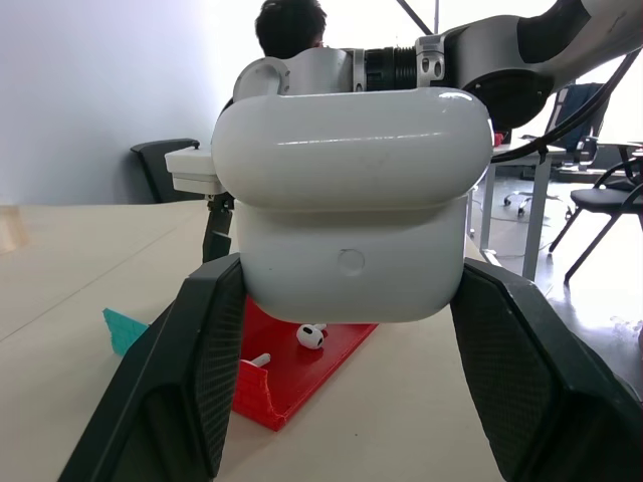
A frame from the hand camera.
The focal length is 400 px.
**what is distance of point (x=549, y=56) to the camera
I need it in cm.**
25.2 cm

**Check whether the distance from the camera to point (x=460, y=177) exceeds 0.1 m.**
no

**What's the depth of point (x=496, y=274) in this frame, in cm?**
8.2 cm

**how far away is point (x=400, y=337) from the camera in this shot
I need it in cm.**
30.3 cm

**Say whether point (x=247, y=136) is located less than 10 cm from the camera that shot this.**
yes

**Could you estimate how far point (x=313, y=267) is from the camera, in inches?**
3.4 in

